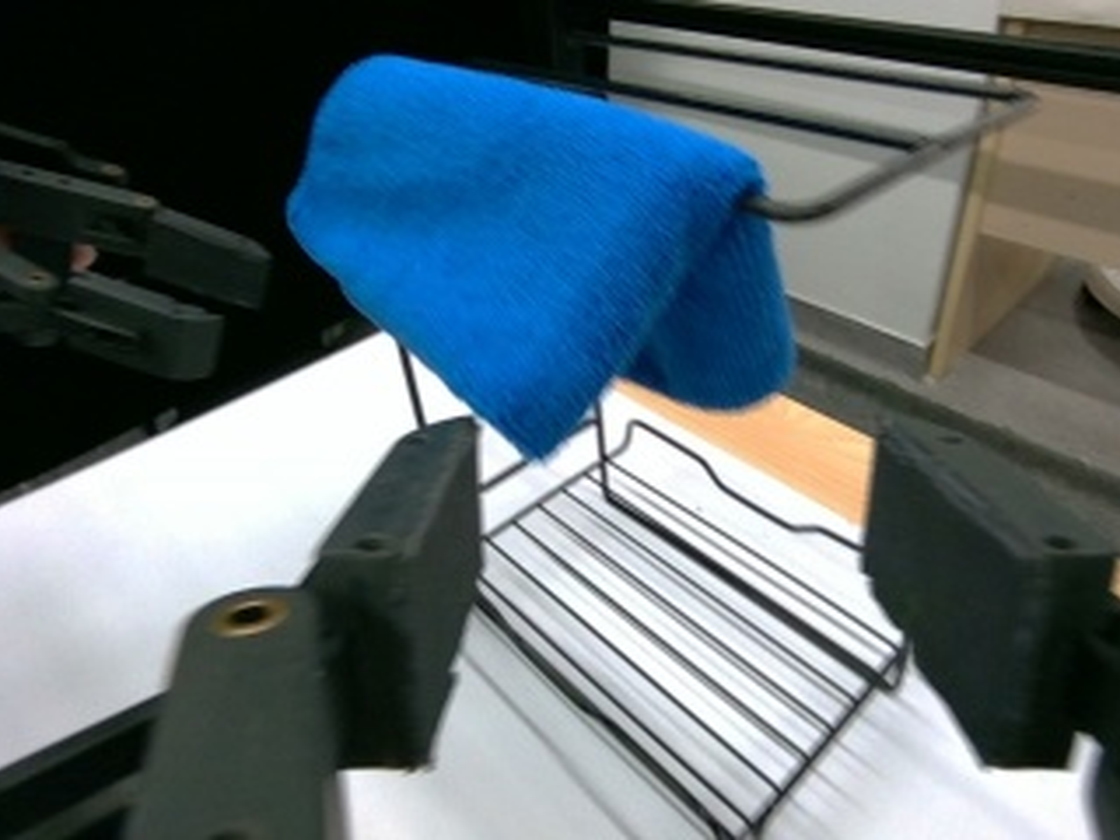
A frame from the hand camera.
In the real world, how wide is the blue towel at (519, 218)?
7.4 centimetres
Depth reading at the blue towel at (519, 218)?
17.0 centimetres
